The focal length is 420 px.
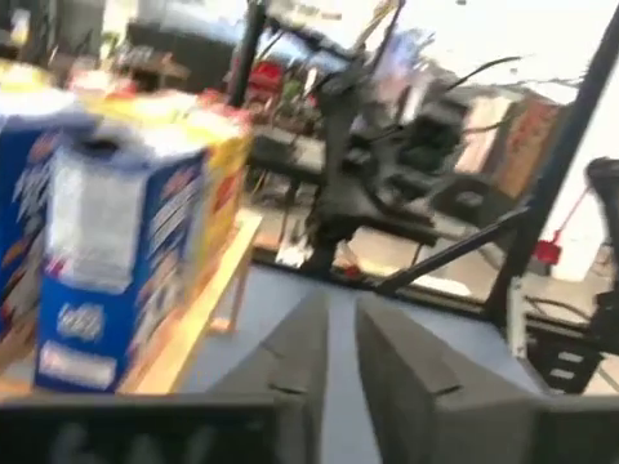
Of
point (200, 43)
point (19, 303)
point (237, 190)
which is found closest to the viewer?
point (19, 303)

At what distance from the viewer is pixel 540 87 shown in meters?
4.447

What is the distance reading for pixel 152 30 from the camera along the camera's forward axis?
194.53 inches

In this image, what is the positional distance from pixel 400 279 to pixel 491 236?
0.608 ft

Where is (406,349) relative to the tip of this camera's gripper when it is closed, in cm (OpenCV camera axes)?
(0.8, 0.0, -3.8)

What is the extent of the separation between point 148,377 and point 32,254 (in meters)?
0.085

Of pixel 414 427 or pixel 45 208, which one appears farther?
pixel 45 208

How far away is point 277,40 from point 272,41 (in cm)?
1.7

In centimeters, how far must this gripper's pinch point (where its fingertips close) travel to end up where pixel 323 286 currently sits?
68.5

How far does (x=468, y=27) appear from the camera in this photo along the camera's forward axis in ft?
14.311

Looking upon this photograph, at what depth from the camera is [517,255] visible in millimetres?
784

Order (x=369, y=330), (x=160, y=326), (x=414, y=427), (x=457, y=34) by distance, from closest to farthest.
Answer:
(x=414, y=427) → (x=369, y=330) → (x=160, y=326) → (x=457, y=34)

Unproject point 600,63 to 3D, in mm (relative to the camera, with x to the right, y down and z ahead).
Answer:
(472, -273, 678)

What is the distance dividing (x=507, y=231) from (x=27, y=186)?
2.521ft

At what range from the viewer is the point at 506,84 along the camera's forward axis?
450.1 cm

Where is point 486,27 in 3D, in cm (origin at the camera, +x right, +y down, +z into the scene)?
(183.7, -211.7, 433.6)

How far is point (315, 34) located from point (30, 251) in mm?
1239

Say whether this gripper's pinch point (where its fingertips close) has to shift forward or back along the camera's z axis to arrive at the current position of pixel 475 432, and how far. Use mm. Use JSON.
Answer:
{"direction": "back", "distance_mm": 64}

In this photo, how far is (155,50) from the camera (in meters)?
5.027

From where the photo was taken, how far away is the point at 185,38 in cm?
495.1

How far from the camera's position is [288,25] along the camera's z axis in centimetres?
121.1

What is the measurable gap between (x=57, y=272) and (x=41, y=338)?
0.035 meters

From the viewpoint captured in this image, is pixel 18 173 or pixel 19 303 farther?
pixel 19 303

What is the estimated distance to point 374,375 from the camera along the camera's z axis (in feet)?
0.276

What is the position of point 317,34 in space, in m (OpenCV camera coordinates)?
(0.026, -0.599, 1.265)

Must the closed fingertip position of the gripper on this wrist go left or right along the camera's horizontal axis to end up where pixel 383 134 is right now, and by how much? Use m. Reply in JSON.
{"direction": "right", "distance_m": 0.107}

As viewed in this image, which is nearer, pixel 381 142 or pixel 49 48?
pixel 381 142
